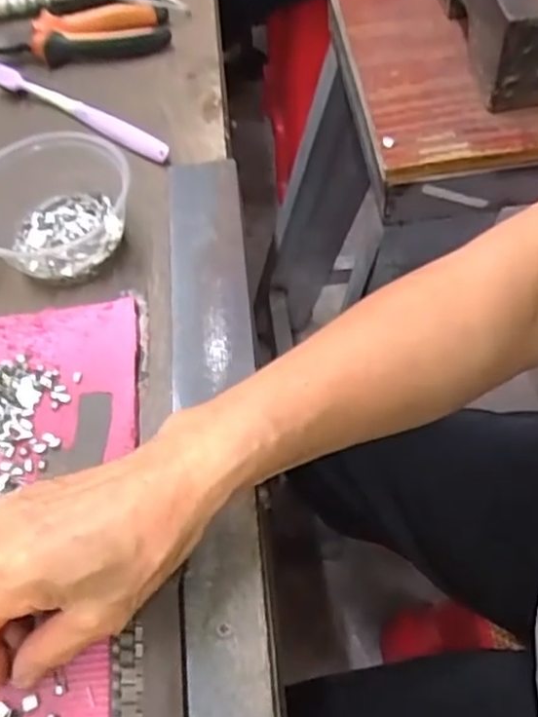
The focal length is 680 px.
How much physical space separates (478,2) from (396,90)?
8.7cm

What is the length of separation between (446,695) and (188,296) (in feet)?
1.24

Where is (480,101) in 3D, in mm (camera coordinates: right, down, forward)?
(173, -210, 565)

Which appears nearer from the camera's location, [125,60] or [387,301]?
[387,301]

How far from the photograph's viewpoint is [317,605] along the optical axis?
99.3 cm

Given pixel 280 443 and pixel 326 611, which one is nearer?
pixel 280 443

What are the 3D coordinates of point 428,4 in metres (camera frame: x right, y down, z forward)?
(0.151, -0.335, 0.653)

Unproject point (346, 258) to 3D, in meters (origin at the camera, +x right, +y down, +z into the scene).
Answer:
(0.126, -0.163, 1.118)

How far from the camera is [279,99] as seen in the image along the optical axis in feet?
5.41

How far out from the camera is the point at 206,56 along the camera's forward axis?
573 millimetres

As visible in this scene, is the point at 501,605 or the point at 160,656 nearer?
the point at 160,656

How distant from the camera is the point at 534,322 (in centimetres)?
34.8

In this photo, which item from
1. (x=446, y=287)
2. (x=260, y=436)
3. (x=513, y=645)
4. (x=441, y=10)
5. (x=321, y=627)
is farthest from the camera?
(x=321, y=627)

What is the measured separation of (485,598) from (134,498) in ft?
1.27

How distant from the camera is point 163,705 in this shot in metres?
0.30

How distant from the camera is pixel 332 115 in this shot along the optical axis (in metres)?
0.78

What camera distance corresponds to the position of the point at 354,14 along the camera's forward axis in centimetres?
65.6

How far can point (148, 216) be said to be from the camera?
18.87 inches

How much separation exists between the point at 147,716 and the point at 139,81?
468mm

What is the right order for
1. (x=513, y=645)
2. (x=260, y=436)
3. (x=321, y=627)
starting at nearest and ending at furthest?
1. (x=260, y=436)
2. (x=513, y=645)
3. (x=321, y=627)

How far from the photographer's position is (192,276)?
438 mm

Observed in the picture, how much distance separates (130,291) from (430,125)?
0.29 meters

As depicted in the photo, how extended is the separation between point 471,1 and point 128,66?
11.15 inches
